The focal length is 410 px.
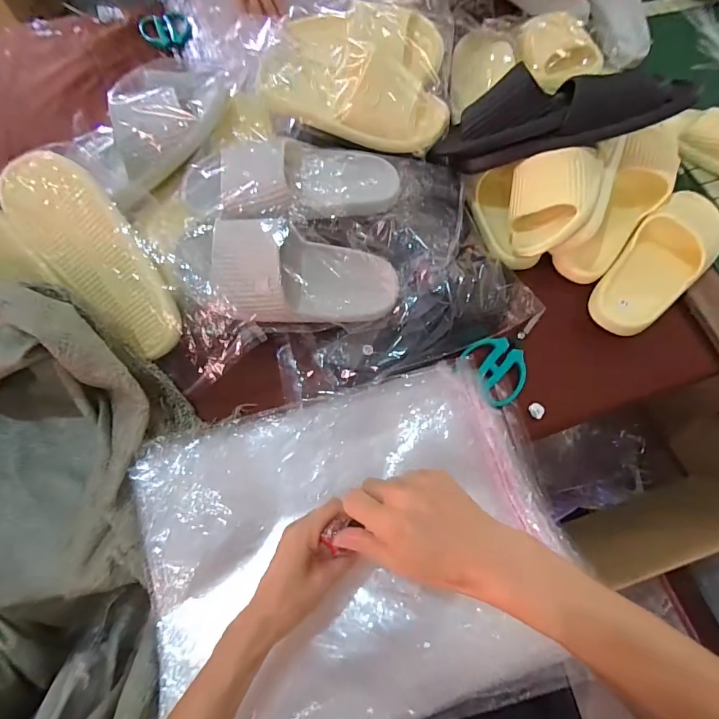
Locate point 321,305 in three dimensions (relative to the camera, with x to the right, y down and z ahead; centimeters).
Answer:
(-4.5, -6.5, 48.8)

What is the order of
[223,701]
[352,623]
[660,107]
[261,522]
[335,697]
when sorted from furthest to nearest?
[660,107]
[261,522]
[352,623]
[335,697]
[223,701]

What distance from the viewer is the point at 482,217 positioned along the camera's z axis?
60.4cm

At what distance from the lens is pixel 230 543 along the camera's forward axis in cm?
43.2

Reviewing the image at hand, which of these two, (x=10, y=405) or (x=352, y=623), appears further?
(x=10, y=405)

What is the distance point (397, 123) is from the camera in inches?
21.26

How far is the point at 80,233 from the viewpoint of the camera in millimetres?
468

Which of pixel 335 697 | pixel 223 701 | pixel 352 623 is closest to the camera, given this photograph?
pixel 223 701

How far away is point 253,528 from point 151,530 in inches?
4.09

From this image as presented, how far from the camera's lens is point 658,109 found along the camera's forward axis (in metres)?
0.488

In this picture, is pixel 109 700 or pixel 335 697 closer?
pixel 335 697

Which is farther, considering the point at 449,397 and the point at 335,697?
the point at 449,397

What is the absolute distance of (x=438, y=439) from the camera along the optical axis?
0.479m

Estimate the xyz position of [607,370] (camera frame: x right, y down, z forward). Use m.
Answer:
(0.330, 0.014, 0.546)

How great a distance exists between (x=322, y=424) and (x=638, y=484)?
759 millimetres

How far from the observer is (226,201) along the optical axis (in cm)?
46.9

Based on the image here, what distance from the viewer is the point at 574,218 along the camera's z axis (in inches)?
20.00

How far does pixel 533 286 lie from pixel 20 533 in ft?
2.293

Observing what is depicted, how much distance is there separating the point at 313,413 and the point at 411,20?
0.554m

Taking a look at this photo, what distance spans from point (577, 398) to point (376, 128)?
438 mm

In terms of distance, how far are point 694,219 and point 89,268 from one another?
0.805 m

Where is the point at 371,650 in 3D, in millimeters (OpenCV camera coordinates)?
(11, 269, 379)

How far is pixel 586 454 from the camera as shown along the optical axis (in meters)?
0.861
